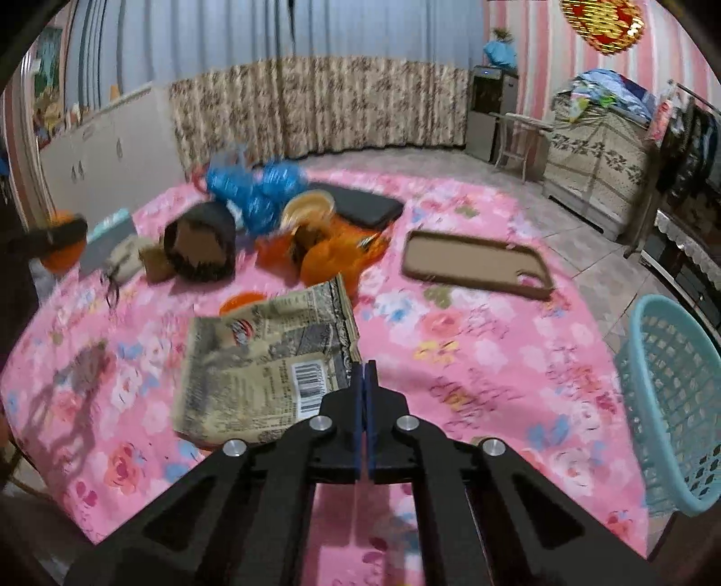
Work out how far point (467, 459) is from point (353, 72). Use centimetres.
That's roughly 265.5 centimetres.
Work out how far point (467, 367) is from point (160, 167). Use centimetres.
That's roughly 194.2 centimetres.
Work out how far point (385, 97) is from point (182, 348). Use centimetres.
That's roughly 269.9 centimetres.
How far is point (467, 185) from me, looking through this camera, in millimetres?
Depth: 413 millimetres.
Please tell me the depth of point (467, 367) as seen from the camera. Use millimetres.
About 162 millimetres.
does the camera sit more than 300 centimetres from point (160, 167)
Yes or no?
no
